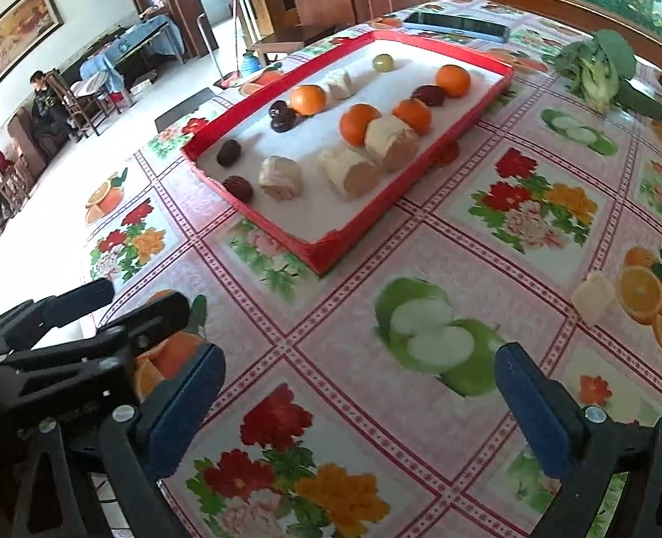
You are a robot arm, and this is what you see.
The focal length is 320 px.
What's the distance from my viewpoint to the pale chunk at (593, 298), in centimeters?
about 14.9 cm

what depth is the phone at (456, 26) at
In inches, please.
about 14.1 in

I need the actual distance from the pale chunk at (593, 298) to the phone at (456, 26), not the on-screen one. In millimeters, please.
about 447 mm

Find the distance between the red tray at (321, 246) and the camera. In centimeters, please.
about 17.6 cm

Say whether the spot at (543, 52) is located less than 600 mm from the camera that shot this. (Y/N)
Y

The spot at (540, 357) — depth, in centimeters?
about 14.3 cm

